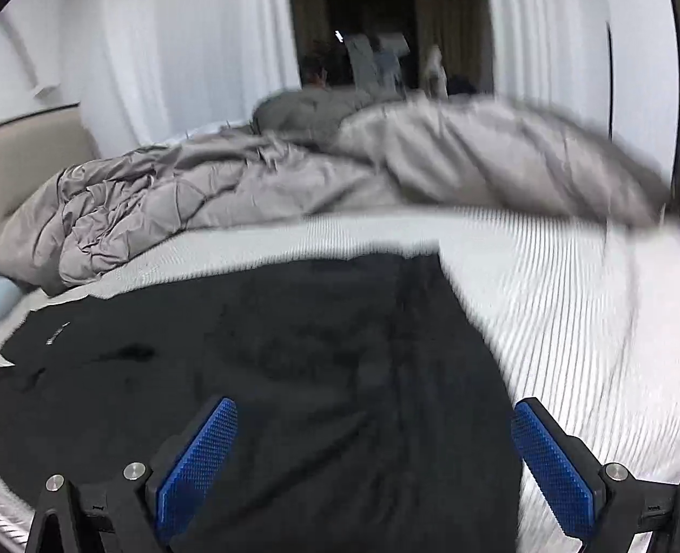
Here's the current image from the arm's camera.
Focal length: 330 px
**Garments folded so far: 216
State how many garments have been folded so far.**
216 garments

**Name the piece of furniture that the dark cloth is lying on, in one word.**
Bed

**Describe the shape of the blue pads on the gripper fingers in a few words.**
Flat, elongated, with rounded ends

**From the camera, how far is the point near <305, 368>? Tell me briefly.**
Looks like 0.27 metres.

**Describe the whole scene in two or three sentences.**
A black garment or cloth is spread out on a bed with a white ribbed cover, and a crumpled grey-beige duvet is bunched up behind it. White curtains hang in the background on either side of a darker area. Two gripper fingers with blue textured pads are visible at the bottom of the view.

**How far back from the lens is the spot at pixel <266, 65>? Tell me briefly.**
It's roughly 1.46 metres from the lens.

